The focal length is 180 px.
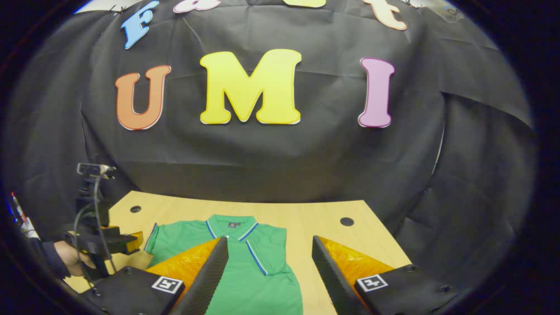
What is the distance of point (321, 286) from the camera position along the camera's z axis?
325 mm

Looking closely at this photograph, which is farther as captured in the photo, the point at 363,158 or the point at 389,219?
the point at 389,219

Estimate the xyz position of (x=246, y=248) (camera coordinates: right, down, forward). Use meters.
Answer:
(-0.092, 0.302, 0.459)

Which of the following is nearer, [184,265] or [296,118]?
[184,265]

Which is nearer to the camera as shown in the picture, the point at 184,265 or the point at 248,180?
the point at 184,265

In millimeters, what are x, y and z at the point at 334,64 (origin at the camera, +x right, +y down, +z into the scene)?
(202, -377, 543)

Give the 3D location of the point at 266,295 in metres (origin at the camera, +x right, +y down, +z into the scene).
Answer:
(-0.022, 0.361, 0.294)

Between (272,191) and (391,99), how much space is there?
0.638m

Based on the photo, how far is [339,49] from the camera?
524 millimetres

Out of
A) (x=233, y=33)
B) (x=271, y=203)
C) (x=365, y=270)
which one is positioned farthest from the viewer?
(x=271, y=203)

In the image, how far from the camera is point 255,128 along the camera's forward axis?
612 millimetres

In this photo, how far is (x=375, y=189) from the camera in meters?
0.705

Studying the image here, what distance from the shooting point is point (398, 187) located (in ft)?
2.284

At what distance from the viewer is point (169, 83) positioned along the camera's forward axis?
540 mm

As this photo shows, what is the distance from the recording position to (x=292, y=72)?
21.82 inches

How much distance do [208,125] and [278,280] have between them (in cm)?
60.4

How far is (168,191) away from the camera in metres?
0.672

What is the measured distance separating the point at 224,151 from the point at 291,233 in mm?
403

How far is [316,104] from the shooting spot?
1.933 feet

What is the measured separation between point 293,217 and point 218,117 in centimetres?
49.3

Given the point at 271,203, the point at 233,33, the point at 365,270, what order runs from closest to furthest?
the point at 365,270 → the point at 233,33 → the point at 271,203

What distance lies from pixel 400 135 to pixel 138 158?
1.122 m

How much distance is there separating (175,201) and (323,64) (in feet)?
2.776
